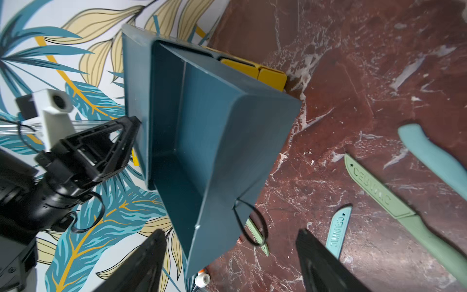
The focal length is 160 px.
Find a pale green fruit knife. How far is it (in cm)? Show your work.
Pixel: (422, 236)
Edge pixels: (402, 224), (414, 212)
Size in pixels = √((414 - 402)² + (224 - 212)²) = 17 px
Physical size ≈ 1.8 cm
Distance = focal length × physical size / size in pixels = 160 × 1.8 / 17 = 16.9 cm
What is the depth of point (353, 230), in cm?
23.4
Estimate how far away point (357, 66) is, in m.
0.213
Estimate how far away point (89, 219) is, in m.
0.611
